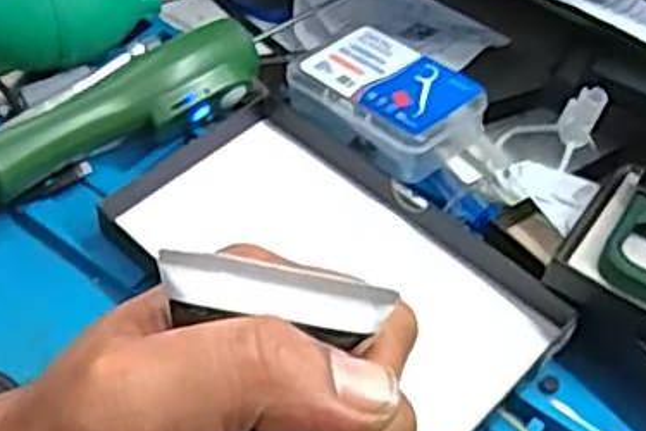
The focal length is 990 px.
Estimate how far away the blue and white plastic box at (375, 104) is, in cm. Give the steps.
Edge pixels: (318, 49), (461, 150)
Actual span ~ 8.1 cm
Span in the image = sqrt((461 - 318)**2 + (150 - 49)**2) = 175 px
Depth = focal length * actual span / span in the image = 990 * 8.1 / 175 = 45.8 cm
